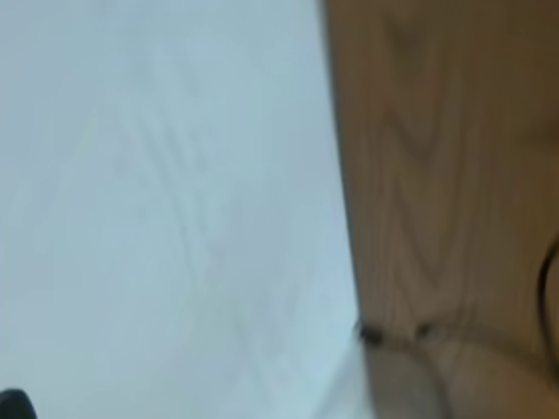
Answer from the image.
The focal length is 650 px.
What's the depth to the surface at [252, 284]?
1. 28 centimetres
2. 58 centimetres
2

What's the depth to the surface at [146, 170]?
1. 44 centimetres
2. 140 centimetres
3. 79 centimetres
1

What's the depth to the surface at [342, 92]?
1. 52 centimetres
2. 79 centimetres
1

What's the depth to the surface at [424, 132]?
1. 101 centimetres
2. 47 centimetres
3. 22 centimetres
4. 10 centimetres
2

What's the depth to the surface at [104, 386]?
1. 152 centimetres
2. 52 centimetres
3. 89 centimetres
2

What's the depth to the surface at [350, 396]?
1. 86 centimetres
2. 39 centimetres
1

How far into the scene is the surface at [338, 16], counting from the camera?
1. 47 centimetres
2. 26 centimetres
1

